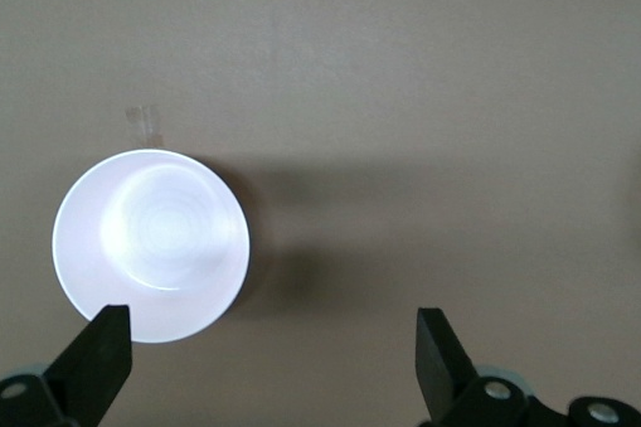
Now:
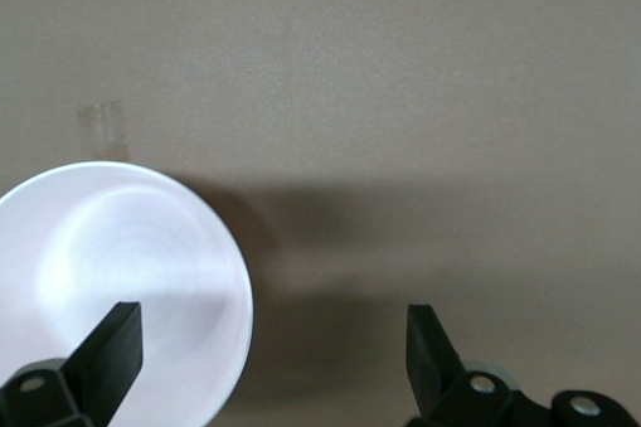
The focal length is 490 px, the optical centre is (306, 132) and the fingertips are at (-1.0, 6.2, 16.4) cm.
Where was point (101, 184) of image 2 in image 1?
[143, 163]
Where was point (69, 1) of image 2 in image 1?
[117, 31]
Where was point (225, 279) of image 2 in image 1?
[230, 229]
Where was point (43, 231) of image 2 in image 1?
[105, 195]
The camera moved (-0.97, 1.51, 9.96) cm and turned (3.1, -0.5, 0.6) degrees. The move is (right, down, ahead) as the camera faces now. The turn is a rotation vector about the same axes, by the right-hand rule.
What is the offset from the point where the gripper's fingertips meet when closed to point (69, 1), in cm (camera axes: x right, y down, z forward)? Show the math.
In image 1: (117, 31)
Lens distortion: small
Without the rotation = (117, 31) rotated by (-3.1, 0.5, -0.6) degrees = (123, 61)
Parallax in y = 61 − 1 = 60 px
Pixels from centre = 61 − 132 = -71 px
Depth = (focal length × move down − pixels from centre × move ahead) ÷ parallax = (490 × 1.51 − (-71) × 9.96) ÷ 60 = (739.9 − (-707.16)) ÷ 60 = 1447.06 ÷ 60 = 24.1 cm
Right of the camera = (x − centre x) × depth ÷ focal length = (69 − 306) × 24.1 ÷ 490 = -11.7 cm
Down from the camera = (y − centre y) × depth ÷ focal length = (1 − 132) × 24.1 ÷ 490 = -6.4 cm
From the fingertips = (right, down, depth) − fingertips = (-11.7, -6.4, 24.1) − (-1.0, 6.2, 16.4) = (-10.7, -12.6, 7.7) cm
Between the fingers? no
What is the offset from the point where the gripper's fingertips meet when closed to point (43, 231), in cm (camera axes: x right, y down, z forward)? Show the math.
In image 1: (105, 195)
Lens distortion: small
Without the rotation = (105, 195) rotated by (-3.1, 0.5, -0.6) degrees = (109, 224)
Parallax in x = 109 − 43 = 66 px
Pixels from centre = 109 − 306 = -197 px
Depth = (focal length × move right − pixels from centre × move ahead) ÷ parallax = (490 × (-0.97) − (-197) × 9.96) ÷ 66 = (-475.3 − (-1962.12)) ÷ 66 = 1486.82 ÷ 66 = 22.5 cm
Right of the camera = (x − centre x) × depth ÷ focal length = (43 − 306) × 22.5 ÷ 490 = -12.1 cm
Down from the camera = (y − centre y) × depth ÷ focal length = (231 − 132) × 22.5 ÷ 490 = 4.5 cm
From the fingertips = (right, down, depth) − fingertips = (-12.1, 4.5, 22.5) − (-1.0, 6.2, 16.4) = (-11.1, -1.7, 6.1) cm
Between the fingers? no
